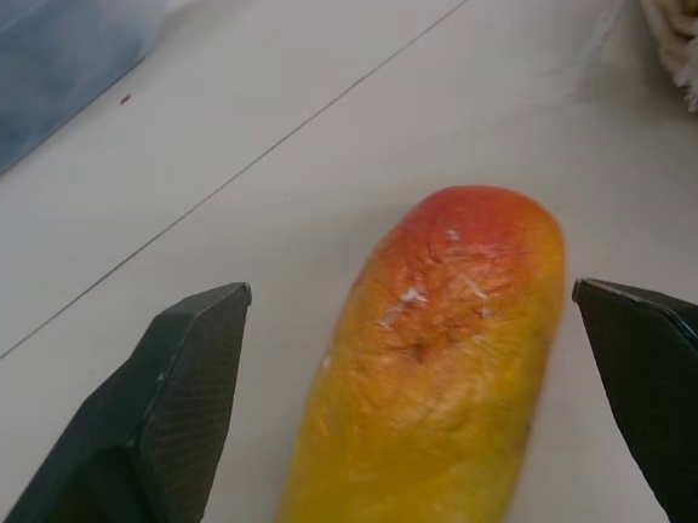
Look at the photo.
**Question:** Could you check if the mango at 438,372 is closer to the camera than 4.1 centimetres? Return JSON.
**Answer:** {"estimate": false}

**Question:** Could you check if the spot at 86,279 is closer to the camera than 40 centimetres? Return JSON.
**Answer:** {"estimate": true}

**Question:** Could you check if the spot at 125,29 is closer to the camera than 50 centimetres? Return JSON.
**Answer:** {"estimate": true}

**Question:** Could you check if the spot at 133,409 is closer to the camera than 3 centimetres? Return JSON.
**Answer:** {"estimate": false}

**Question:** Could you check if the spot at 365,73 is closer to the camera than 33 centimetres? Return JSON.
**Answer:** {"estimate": true}

